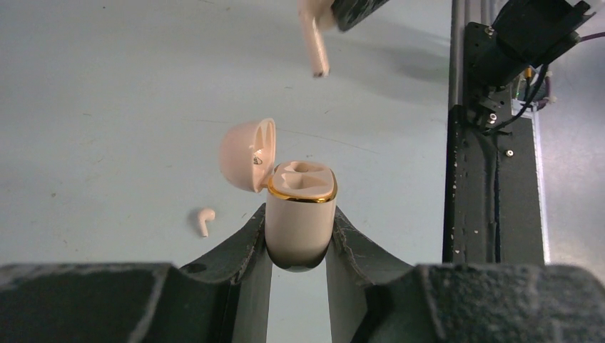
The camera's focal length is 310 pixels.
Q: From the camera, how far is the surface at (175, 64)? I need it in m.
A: ~0.42 m
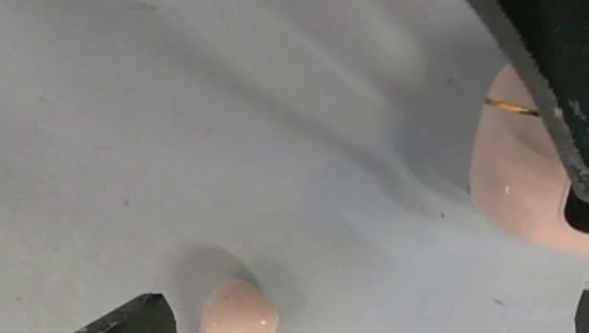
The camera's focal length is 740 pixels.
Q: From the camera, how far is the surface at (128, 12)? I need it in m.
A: ~0.19 m
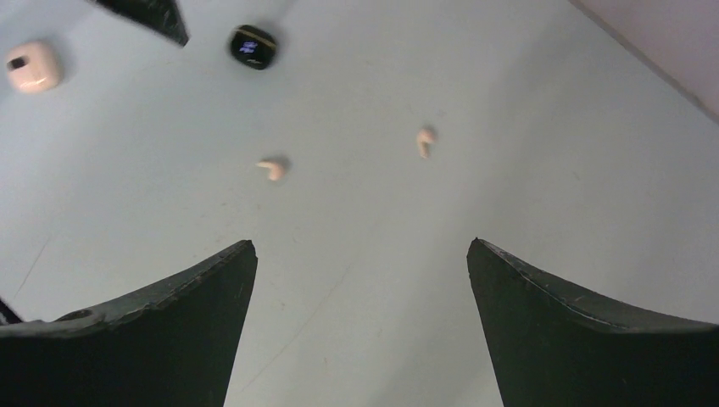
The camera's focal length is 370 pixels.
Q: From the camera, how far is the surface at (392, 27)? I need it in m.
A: ~0.44 m
